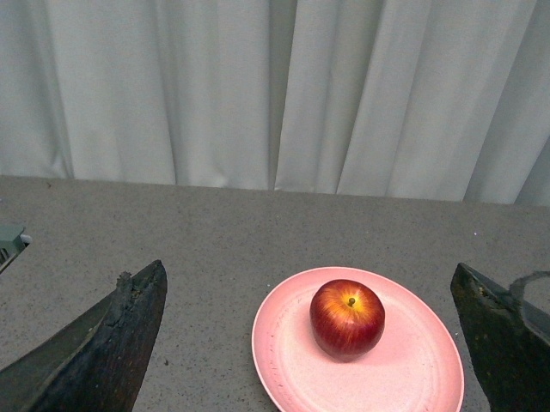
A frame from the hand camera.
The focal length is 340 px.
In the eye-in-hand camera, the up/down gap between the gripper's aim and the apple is 0.201 m down.
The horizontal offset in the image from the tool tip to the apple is 0.065 m to the right.
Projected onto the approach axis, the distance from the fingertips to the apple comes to 0.177 m.
